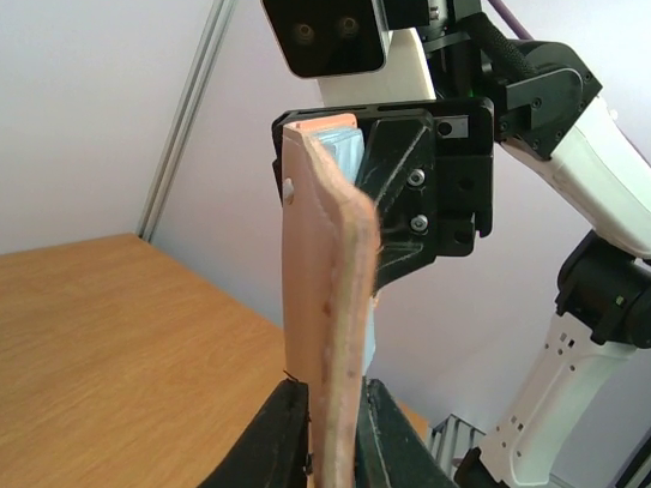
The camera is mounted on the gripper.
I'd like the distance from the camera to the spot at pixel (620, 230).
about 36.9 cm

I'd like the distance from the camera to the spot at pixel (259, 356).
about 78.1 cm

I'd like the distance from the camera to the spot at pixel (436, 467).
about 6.1 cm

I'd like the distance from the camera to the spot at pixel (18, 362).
about 55.8 cm

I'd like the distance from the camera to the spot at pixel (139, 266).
about 88.0 cm

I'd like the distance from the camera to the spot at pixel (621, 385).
about 74.4 cm

